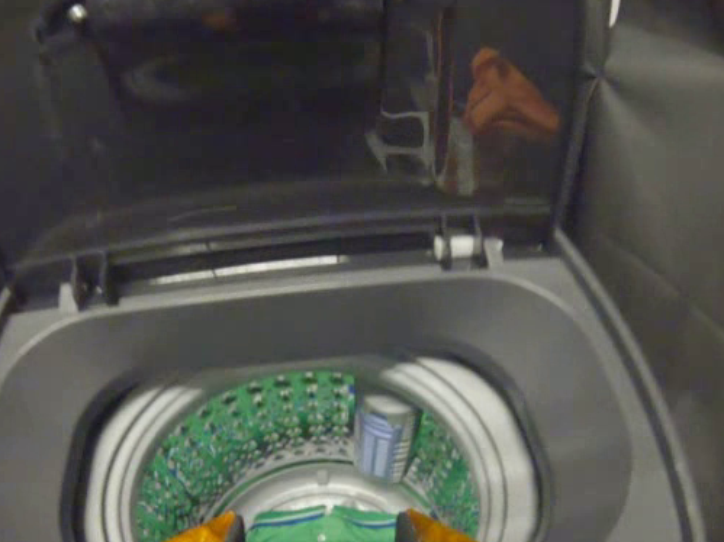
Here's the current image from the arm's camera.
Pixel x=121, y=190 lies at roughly 23.3 centimeters from the camera.
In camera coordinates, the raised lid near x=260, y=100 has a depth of 22.3 centimeters.
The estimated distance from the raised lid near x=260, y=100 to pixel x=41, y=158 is 12.5 centimeters.
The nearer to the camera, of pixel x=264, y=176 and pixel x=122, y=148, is pixel x=122, y=148.
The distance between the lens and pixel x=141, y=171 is 23.0 centimeters.
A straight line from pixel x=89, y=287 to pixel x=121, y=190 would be 7.4 centimeters long.
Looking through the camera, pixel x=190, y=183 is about 24.3 centimeters away.
